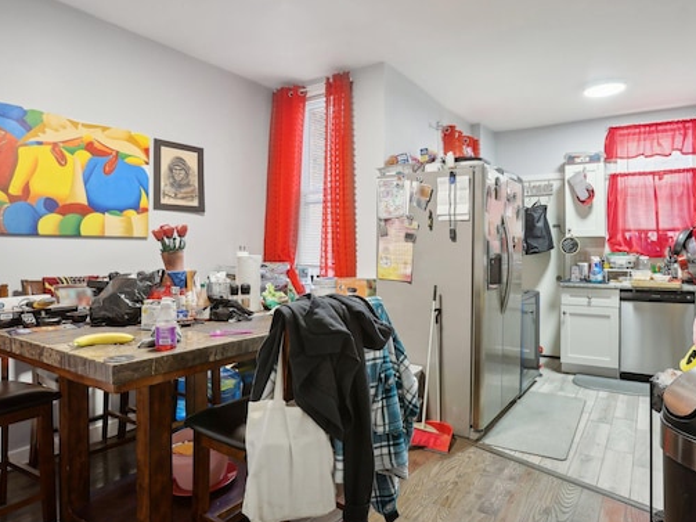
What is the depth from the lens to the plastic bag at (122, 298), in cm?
171.5
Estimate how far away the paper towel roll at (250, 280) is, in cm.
211.9
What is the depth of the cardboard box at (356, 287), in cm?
334.2
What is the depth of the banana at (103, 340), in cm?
135.4
